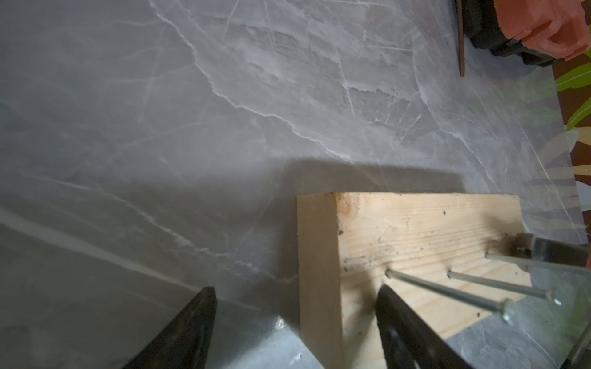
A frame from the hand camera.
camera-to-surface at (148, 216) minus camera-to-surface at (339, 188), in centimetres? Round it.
-5
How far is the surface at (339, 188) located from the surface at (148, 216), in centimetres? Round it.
11
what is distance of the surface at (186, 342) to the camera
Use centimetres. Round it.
7
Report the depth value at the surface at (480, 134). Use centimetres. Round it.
25
